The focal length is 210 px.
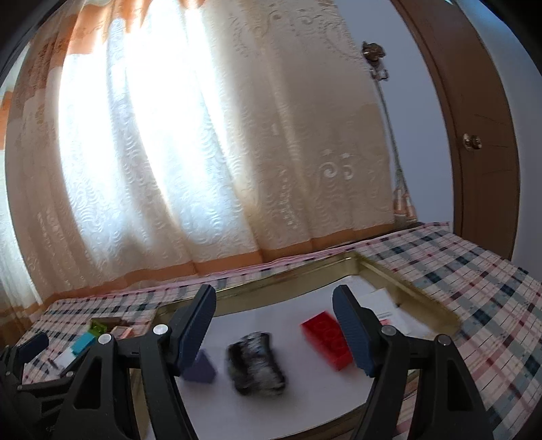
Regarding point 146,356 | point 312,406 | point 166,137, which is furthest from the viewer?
point 166,137

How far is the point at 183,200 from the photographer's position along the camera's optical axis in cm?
36.3

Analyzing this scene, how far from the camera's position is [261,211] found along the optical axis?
39.4cm

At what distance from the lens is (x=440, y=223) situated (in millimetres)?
385

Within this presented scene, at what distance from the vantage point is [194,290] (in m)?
0.366

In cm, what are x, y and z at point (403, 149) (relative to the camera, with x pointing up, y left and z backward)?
(21.6, -33.4, -42.6)

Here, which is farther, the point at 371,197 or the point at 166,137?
the point at 371,197

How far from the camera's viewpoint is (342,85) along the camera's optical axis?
12.10 inches

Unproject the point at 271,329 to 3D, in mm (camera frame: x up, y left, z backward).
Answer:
(-115, 2, -230)

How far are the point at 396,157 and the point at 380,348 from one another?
50.4 cm

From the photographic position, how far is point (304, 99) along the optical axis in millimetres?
315

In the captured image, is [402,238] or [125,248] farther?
[125,248]

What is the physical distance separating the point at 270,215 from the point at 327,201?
0.369 feet

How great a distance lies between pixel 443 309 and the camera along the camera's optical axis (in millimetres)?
128

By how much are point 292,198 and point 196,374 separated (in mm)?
324

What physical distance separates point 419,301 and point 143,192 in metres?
0.458

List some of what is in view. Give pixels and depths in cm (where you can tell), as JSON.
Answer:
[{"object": "wooden door", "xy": [484, 135]}, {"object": "tray", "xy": [294, 274], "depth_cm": 27.5}, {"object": "stone", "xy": [256, 363], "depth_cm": 15.4}]

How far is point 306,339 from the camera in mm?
202
